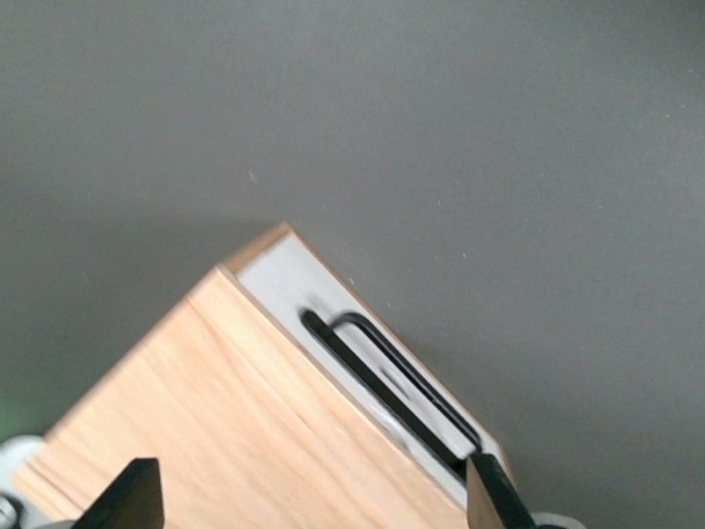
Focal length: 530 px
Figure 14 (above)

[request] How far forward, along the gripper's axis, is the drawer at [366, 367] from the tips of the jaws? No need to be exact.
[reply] 10 in.
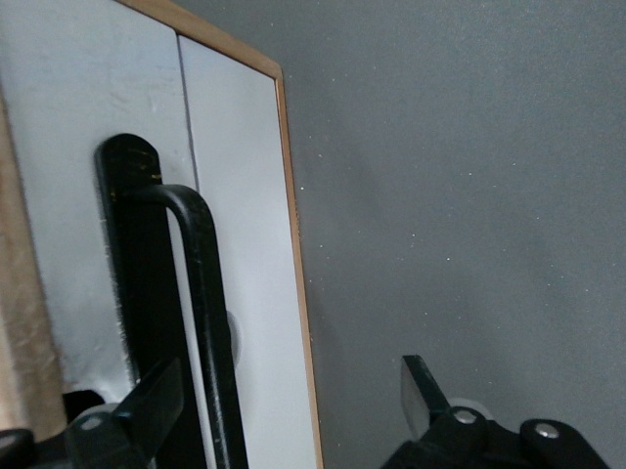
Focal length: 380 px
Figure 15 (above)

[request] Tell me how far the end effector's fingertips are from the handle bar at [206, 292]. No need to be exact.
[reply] 2 in.
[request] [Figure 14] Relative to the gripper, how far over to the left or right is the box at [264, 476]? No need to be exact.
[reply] Left: 2 in.
